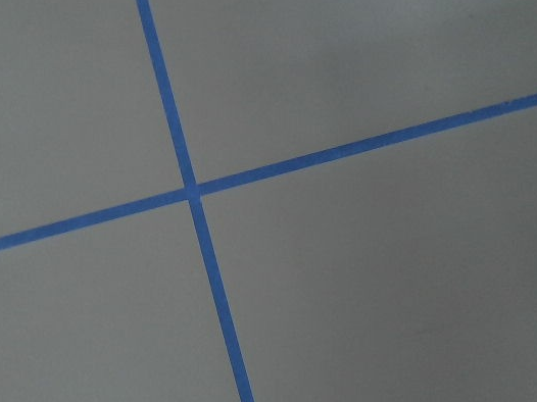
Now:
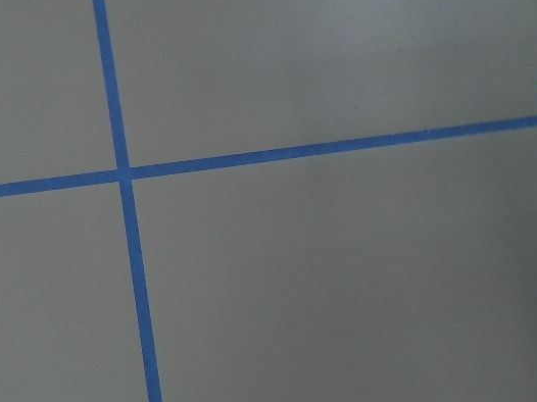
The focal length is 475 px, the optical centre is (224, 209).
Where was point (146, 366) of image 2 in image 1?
[237, 380]
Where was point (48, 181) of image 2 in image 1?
[120, 207]
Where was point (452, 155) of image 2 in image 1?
out of view
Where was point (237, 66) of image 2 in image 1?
[293, 63]
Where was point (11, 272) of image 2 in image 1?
[98, 301]
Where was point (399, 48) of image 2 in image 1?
[470, 14]
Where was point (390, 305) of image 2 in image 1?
[486, 296]
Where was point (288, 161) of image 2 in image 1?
[359, 156]
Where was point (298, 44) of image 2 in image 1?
[356, 28]
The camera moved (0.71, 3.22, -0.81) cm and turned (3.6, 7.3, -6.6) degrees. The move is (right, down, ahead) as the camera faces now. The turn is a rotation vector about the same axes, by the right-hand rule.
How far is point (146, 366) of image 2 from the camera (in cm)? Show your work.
In image 1: (237, 380)
Lens distortion: small
With the camera's turn undone = (237, 380) rotated by (-3.6, -7.3, 6.6) degrees = (154, 413)
Disparity in y = 413 − 366 = 47 px
Pixels from centre = 413 − 209 = 204 px
Depth = (focal length × move down − pixels from centre × move ahead) ÷ disparity = (475 × 3.22 − 204 × (-0.81)) ÷ 47 = (1529.5 − (-165.24)) ÷ 47 = 1694.74 ÷ 47 = 36.1 cm
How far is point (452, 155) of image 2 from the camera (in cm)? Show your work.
In image 1: out of view, so can't triangulate
Depth by eye ≈ 42.1 cm
